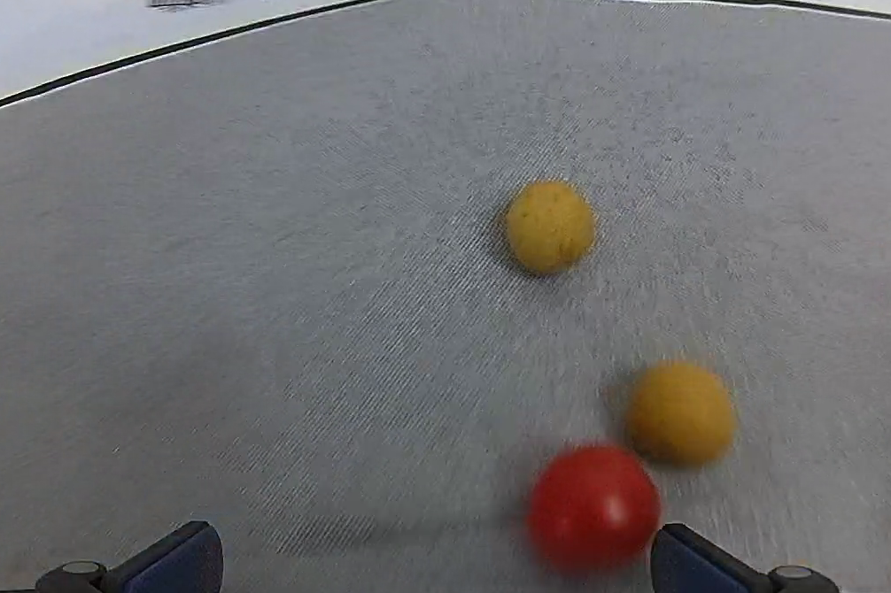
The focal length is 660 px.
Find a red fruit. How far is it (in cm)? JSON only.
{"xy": [594, 507], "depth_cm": 14.3}
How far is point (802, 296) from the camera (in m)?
0.182
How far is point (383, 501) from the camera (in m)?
0.163
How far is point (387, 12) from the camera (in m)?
0.230
